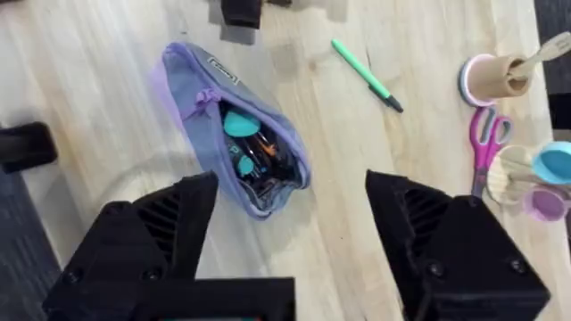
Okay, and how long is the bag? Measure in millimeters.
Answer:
about 208 millimeters
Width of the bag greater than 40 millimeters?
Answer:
yes
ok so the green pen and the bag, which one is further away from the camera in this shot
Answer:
the green pen
